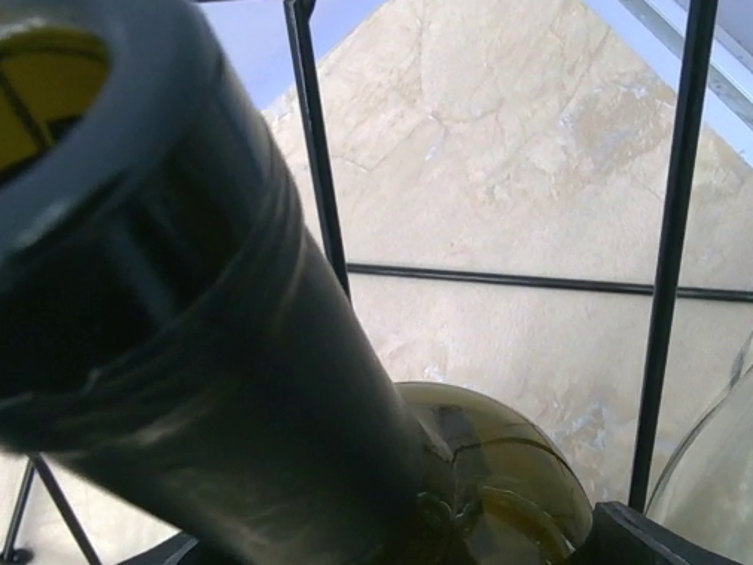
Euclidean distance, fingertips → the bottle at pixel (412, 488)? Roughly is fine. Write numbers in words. Six centimetres
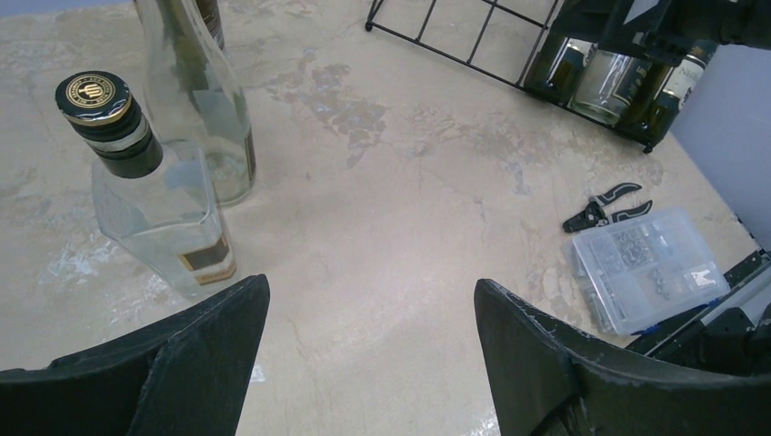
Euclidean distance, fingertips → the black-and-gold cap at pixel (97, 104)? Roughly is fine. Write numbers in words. Fourteen centimetres
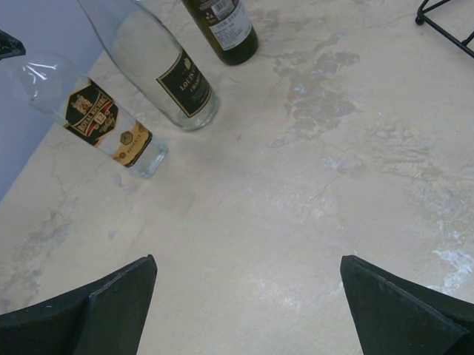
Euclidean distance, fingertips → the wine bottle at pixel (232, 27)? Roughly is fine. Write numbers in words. Forty-one centimetres
